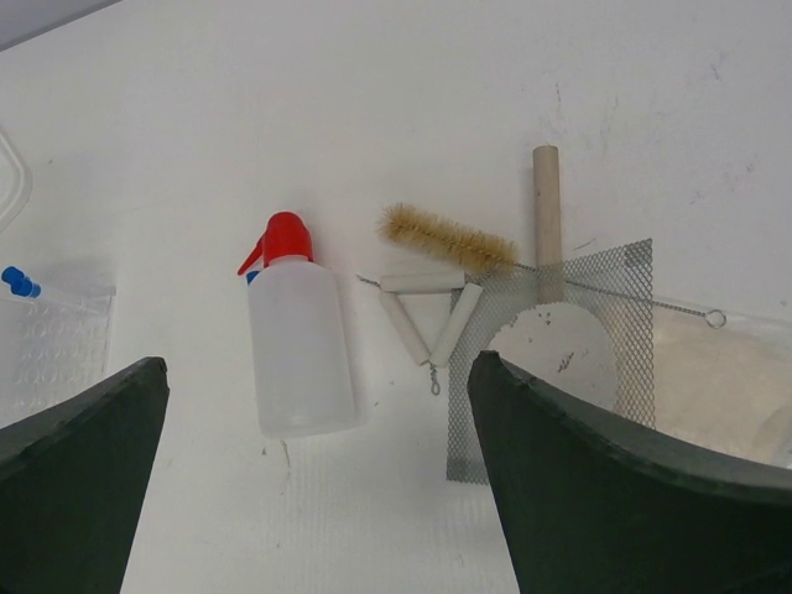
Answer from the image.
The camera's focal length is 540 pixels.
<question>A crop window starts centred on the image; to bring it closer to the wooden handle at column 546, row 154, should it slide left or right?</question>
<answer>right</answer>
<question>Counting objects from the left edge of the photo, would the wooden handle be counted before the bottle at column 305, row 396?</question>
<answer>no</answer>
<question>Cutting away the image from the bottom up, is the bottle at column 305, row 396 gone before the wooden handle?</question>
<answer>yes</answer>
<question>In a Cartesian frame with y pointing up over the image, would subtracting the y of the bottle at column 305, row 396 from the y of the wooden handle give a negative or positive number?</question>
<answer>positive</answer>
